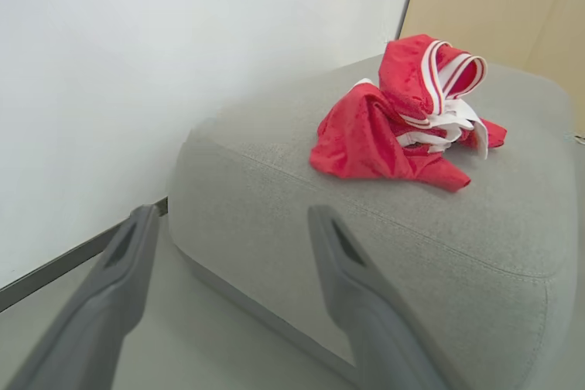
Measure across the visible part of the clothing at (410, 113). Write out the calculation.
Actual size ~ 16.5 cm
Endpoints: (403, 179), (420, 35)
Apparent size = sqrt((420 - 403)**2 + (179 - 35)**2) = 145 px
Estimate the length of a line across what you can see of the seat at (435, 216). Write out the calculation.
Actual size ~ 50.1 cm
Endpoints: (191, 132), (577, 265)
Apparent size = sqrt((577 - 191)**2 + (265 - 132)**2) = 408 px
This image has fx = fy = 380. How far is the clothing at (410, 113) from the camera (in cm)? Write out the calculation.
Distance from the camera = focal length * actual size / apparent size = 380 * 16.5 / 145 = 43.2 cm
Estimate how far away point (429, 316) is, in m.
0.389
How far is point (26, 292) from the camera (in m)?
0.665
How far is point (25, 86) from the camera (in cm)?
53.8
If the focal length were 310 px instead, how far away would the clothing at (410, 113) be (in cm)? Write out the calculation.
Distance from the camera = focal length * actual size / apparent size = 310 * 16.5 / 145 = 35.3 cm
